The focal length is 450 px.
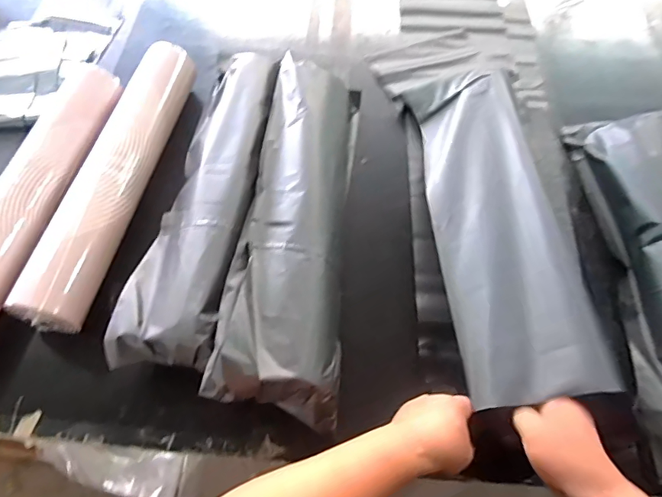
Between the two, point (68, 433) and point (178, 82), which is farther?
point (178, 82)

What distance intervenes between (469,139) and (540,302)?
0.885ft

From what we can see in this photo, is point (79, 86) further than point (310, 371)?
Yes

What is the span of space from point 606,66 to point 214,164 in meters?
0.894

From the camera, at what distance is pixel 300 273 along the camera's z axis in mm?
539

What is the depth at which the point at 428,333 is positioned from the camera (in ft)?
1.946

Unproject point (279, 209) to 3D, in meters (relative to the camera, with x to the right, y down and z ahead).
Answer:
(-0.067, -0.051, 0.581)

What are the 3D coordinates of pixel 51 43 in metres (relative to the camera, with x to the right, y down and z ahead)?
(-0.579, -0.425, 0.892)

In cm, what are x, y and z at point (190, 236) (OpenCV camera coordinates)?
(-18.0, -1.5, 56.5)

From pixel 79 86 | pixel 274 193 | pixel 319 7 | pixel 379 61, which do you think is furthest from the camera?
pixel 319 7

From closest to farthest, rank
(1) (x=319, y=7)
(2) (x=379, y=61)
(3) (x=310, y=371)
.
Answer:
1. (3) (x=310, y=371)
2. (2) (x=379, y=61)
3. (1) (x=319, y=7)

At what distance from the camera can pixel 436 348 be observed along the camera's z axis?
1.910ft

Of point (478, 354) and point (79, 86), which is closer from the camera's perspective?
point (478, 354)

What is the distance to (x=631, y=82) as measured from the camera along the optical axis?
39.24 inches

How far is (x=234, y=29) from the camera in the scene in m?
0.971

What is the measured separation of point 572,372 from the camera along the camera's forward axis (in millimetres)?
462

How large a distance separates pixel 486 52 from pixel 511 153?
38.9cm

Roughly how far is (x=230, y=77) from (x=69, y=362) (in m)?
0.498

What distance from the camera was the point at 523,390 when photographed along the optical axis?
472 millimetres

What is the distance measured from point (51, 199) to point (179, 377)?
32.7 centimetres

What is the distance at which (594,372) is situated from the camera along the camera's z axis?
45.5cm

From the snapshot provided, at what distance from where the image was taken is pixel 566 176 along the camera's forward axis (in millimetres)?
751

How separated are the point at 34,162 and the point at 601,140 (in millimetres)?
867
